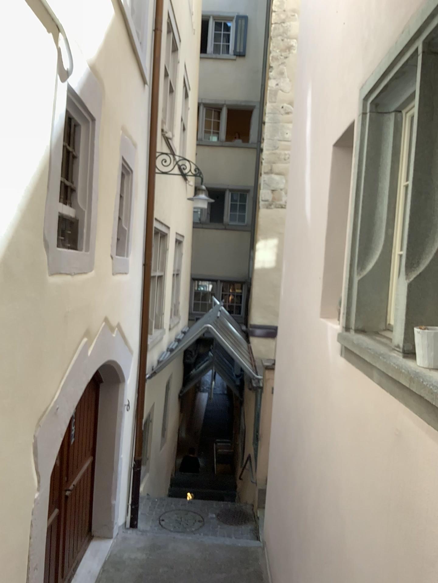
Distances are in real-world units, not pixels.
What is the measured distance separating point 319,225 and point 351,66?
3.64 feet

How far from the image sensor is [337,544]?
2.51 m

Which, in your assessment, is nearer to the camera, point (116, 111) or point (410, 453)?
point (410, 453)

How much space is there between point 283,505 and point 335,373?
2180 millimetres

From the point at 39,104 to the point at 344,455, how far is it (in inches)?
91.2

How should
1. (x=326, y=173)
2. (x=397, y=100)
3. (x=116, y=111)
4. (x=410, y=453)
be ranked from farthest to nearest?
(x=116, y=111), (x=326, y=173), (x=397, y=100), (x=410, y=453)

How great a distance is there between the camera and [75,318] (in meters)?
3.30

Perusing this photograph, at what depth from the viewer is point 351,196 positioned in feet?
9.90

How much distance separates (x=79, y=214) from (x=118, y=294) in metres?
1.58

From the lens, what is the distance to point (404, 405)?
1.73m

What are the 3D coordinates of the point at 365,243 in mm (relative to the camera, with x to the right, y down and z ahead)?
(785, -250, 2654)

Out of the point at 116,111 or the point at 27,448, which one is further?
the point at 116,111

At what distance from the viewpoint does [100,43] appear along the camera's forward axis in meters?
3.41

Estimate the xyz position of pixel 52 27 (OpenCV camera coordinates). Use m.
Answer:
(-0.85, -1.33, 2.47)

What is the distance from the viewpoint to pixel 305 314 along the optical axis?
400 centimetres

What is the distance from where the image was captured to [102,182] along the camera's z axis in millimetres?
3916

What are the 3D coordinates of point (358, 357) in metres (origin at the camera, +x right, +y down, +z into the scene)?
(0.65, 0.32, 2.30)

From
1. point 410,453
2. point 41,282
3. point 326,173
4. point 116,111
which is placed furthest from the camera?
point 116,111

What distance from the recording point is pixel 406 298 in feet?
6.32

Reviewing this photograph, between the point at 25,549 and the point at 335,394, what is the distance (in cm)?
192

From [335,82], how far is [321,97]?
0.42 m

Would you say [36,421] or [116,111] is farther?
[116,111]

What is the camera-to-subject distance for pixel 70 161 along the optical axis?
10.6 ft
